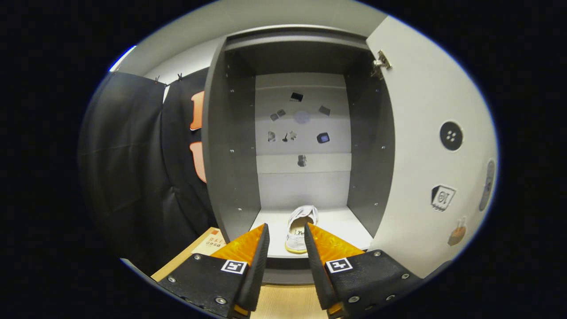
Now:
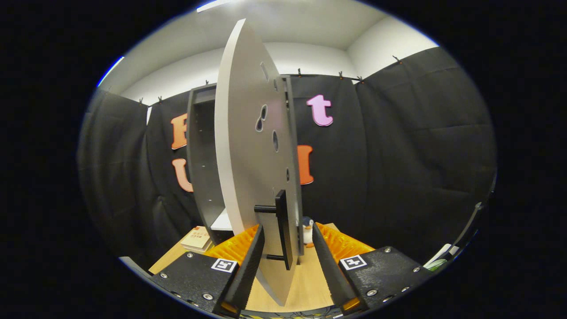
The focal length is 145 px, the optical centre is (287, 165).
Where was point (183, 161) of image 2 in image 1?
[201, 144]
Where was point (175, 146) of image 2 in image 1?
[194, 126]
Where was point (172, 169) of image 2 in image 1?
[189, 155]
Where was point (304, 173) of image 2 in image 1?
hidden
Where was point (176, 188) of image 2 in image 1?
[192, 177]
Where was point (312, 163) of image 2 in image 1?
hidden
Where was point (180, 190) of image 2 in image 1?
[197, 180]
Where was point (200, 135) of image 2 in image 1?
[228, 94]
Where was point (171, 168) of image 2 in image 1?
[188, 153]
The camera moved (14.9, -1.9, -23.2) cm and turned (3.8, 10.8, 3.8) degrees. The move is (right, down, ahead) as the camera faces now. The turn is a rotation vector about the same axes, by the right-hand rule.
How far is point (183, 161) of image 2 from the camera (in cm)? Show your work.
Match in image 1: (201, 144)
Lens distortion: too large to triangulate
Estimated depth ≈ 82.9 cm
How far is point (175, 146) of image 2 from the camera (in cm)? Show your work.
Match in image 1: (194, 126)
Lens distortion: too large to triangulate
Estimated depth ≈ 82.2 cm
